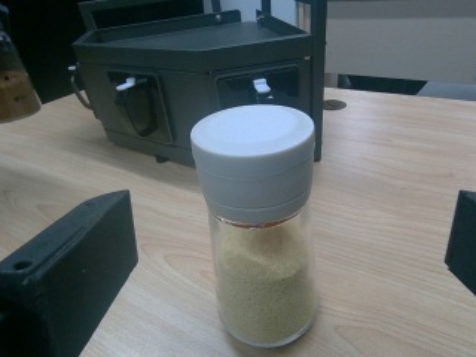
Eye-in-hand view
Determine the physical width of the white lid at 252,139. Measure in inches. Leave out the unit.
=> 2.3
